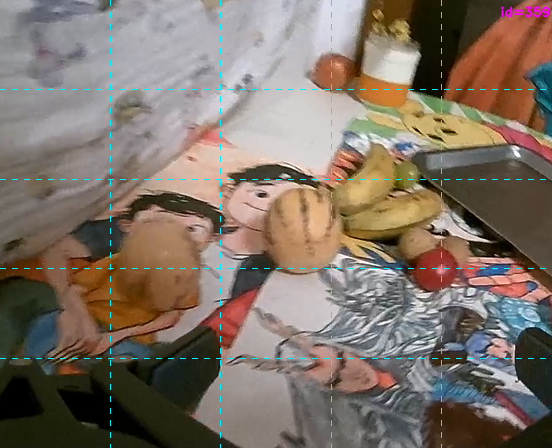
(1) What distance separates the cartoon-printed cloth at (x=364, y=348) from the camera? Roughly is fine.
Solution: 24 cm.
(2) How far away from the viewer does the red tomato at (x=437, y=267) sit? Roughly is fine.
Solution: 29 cm.
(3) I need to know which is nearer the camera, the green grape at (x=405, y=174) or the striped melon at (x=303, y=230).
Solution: The striped melon.
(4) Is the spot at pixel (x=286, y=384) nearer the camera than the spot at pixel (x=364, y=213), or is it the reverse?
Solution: The spot at pixel (x=286, y=384).
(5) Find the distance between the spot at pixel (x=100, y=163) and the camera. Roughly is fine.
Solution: 26 cm.
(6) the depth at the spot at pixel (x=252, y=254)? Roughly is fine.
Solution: 31 cm.
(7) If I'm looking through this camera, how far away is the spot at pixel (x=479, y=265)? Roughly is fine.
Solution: 33 cm.
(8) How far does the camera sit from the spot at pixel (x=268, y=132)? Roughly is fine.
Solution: 50 cm.
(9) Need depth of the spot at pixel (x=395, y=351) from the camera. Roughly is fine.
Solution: 24 cm.
